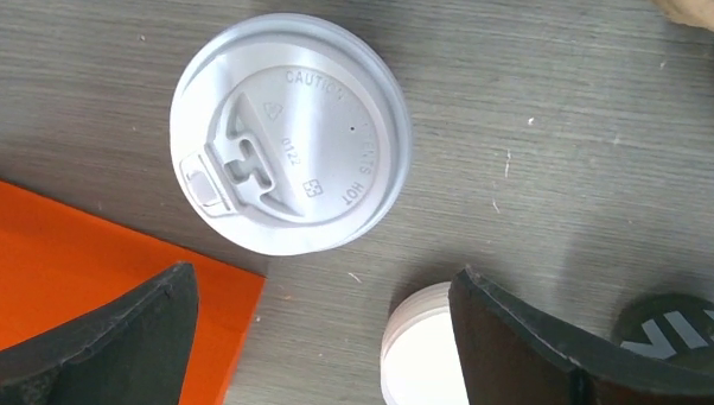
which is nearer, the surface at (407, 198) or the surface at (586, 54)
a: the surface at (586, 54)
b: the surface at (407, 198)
a: the surface at (586, 54)
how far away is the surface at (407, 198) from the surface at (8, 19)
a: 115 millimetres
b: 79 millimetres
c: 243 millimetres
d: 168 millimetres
c: 243 millimetres
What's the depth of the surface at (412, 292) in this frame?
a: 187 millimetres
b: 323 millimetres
b: 323 millimetres
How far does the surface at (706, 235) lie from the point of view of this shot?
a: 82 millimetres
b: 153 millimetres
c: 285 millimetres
c: 285 millimetres
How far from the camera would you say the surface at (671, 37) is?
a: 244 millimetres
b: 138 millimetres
a: 244 millimetres
